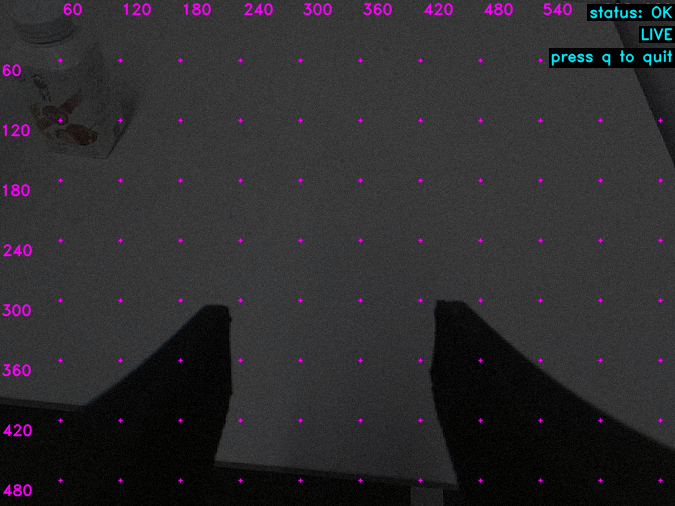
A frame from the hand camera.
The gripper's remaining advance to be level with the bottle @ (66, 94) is 31.5 cm.
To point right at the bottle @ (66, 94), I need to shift 20.0 cm to the left and 0.5 cm up.
